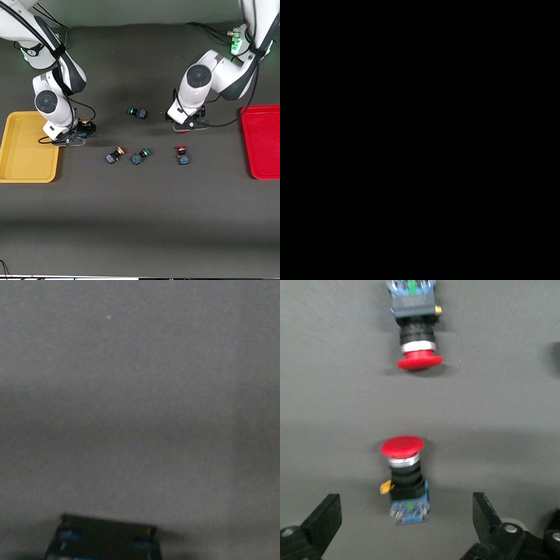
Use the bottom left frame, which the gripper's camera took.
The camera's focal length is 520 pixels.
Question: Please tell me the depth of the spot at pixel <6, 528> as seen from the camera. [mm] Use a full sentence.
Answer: The distance between the lens and the spot at pixel <6, 528> is 177 mm.

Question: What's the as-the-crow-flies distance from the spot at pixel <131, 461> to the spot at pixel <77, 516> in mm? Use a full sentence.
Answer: The Euclidean distance from the spot at pixel <131, 461> to the spot at pixel <77, 516> measures 27 mm.

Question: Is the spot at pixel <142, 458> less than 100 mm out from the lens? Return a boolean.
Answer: false

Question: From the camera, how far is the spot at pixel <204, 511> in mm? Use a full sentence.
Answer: The spot at pixel <204, 511> sits 176 mm from the camera.

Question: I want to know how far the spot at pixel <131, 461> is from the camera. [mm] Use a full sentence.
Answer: The camera sees the spot at pixel <131, 461> at a depth of 171 mm.

